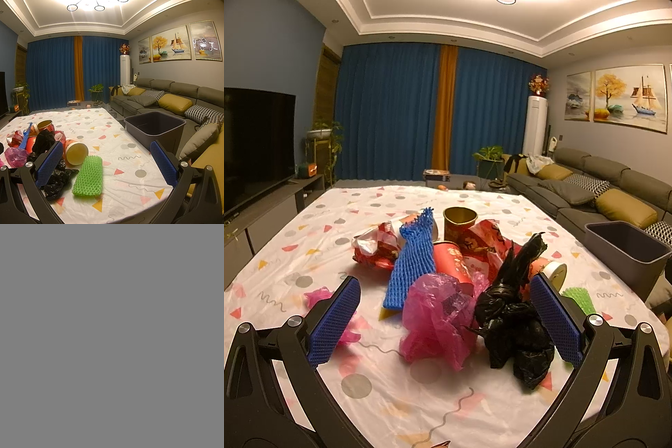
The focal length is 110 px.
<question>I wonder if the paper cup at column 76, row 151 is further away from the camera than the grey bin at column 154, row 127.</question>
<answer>no</answer>
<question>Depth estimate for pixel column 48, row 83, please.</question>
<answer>2.831 m</answer>
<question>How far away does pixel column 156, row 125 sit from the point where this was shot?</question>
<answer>0.560 m</answer>
